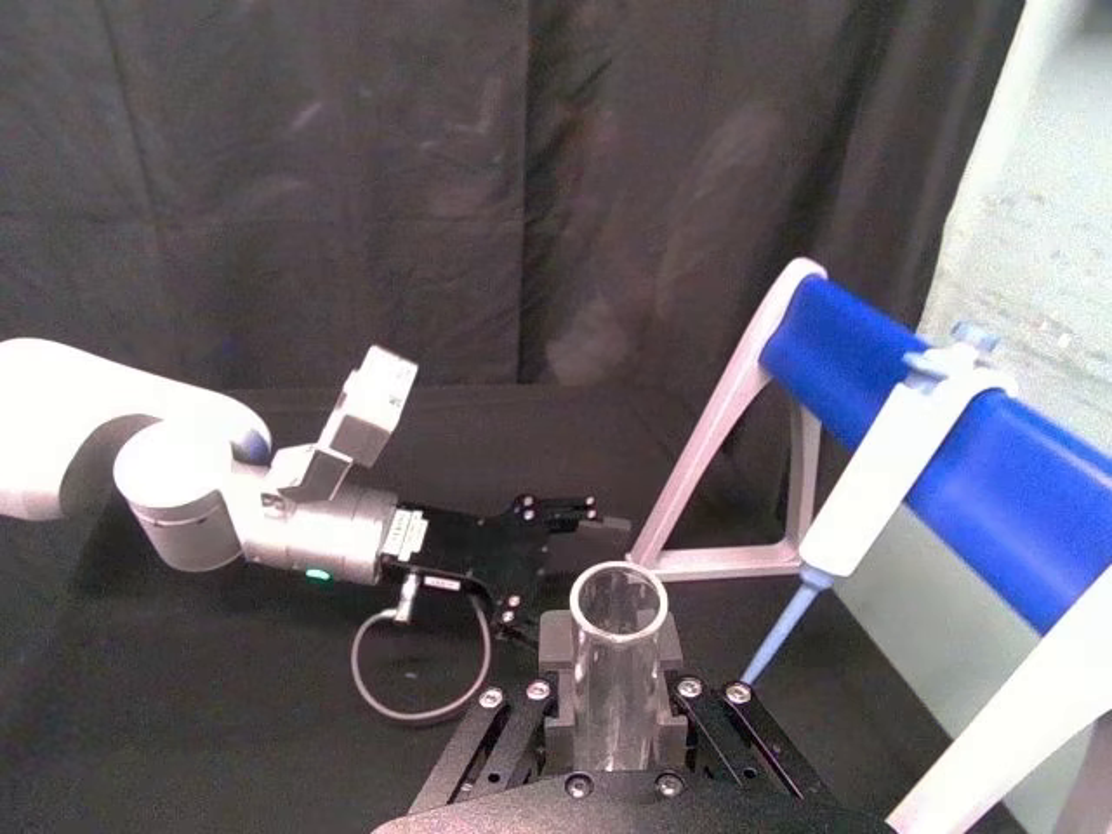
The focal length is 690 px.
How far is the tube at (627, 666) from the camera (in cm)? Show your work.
Actual size ≈ 1.7 cm
Endpoints: (574, 666), (659, 666)
Apparent size = 659 - 574 = 85 px
Distance = focal length × actual size / apparent size = 690 × 1.7 / 85 = 13.8 cm
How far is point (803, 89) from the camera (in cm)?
74.9
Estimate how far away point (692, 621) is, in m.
0.544
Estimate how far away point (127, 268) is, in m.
0.708
